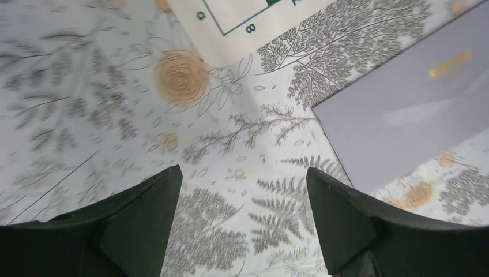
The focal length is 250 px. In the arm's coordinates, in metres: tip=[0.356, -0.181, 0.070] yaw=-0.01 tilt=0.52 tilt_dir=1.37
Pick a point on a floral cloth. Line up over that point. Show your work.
Floral cloth: pixel (121, 109)
Spot straight below the gripper: (235, 137)
Gap right in the picture ≈ -0.087 m
Gap up in the picture ≈ 0.025 m
Picture right, in the arm's axes = (cos(yaw), sin(yaw)) = (cos(-0.01), sin(-0.01)) = (1.000, -0.010)
Picture up, in the arm's axes = (-sin(yaw), cos(yaw)) = (0.010, 1.000)
Move = gap right * picture right + gap up * picture up = -0.087 * (1.000, -0.010) + 0.025 * (0.010, 1.000) = (-0.087, 0.026) m
Goal = tip + move = (0.356, -0.181) + (-0.087, 0.026) = (0.269, -0.155) m
Length of the move = sqrt((-0.087)^2 + 0.026^2) = 0.091 m
Lined up before moving (within 0.02 m)? 0.091 >= 0.02, so no
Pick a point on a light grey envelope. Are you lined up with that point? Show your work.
Light grey envelope: pixel (412, 109)
Spot straight below the gripper: (235, 137)
Gap right in the picture ≈ 0.153 m
Gap up in the picture ≈ 0.022 m
Picture right, in the arm's axes = (cos(yaw), sin(yaw)) = (cos(-0.01), sin(-0.01)) = (1.000, -0.010)
Picture up, in the arm's axes = (-sin(yaw), cos(yaw)) = (0.010, 1.000)
Move = gap right * picture right + gap up * picture up = 0.153 * (1.000, -0.010) + 0.022 * (0.010, 1.000) = (0.153, 0.020) m
Goal = tip + move = (0.356, -0.181) + (0.153, 0.020) = (0.509, -0.161) m
Length of the move = sqrt(0.153^2 + 0.020^2) = 0.154 m
Lined up (within 0.02 m)? 0.154 >= 0.02, so no
